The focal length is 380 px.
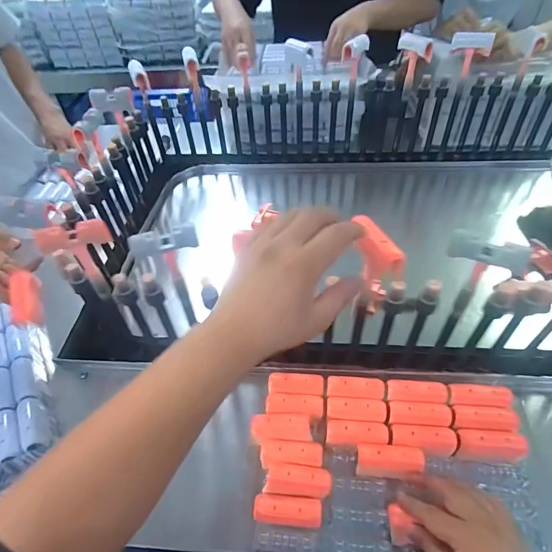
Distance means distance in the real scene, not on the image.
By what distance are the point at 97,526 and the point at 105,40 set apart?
2.02 m

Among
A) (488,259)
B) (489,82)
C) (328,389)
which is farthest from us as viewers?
(489,82)

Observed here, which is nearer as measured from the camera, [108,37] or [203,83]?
[203,83]

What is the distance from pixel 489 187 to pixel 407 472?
847 mm

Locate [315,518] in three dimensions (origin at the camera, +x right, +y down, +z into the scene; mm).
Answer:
(45, 274, 400)

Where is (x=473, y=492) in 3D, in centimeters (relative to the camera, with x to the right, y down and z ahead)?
(20.8, 22.9, 37.8)

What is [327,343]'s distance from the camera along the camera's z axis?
1.763ft

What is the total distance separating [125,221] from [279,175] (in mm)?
428

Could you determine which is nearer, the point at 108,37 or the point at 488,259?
the point at 488,259

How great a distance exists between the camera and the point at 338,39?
3.082ft

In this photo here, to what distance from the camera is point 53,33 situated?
5.717 feet

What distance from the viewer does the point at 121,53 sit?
1.78m

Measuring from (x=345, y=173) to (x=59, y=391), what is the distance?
83.1cm

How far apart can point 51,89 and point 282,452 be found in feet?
6.76

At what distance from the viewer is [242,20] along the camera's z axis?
100.0 cm

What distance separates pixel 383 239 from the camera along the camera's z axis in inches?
15.10

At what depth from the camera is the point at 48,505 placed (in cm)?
24.7

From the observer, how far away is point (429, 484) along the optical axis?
39.4 cm

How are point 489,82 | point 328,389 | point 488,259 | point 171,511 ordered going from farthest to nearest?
point 489,82 → point 328,389 → point 171,511 → point 488,259

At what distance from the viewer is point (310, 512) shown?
1.319 ft

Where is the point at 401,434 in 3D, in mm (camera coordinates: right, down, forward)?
(158, 201, 460)

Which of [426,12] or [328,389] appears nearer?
[328,389]

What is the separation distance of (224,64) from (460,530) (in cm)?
106.8
